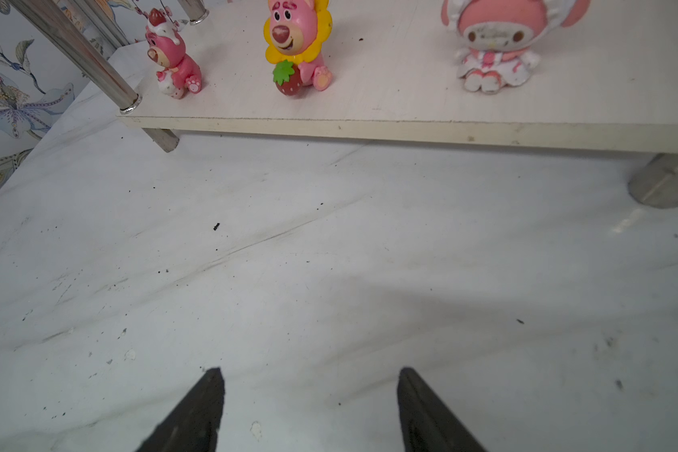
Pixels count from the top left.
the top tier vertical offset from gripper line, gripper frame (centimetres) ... 8.4 up
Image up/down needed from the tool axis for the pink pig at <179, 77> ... up
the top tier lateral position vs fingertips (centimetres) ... 15.0 right
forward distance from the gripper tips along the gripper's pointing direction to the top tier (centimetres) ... 8.1
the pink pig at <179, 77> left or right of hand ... left
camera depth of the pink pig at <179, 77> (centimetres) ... 26.4
